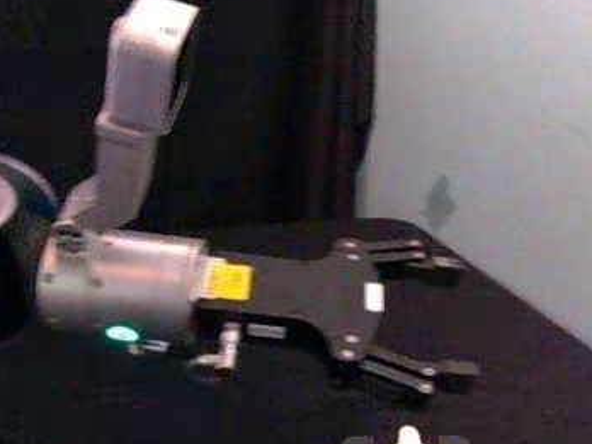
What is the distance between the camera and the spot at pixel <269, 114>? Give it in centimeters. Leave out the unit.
99.3
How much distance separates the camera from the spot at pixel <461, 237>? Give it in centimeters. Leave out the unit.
77.3
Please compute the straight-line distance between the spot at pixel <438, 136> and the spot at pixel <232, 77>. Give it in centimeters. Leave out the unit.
31.5
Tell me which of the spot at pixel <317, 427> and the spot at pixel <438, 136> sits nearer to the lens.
spot at pixel <317, 427>
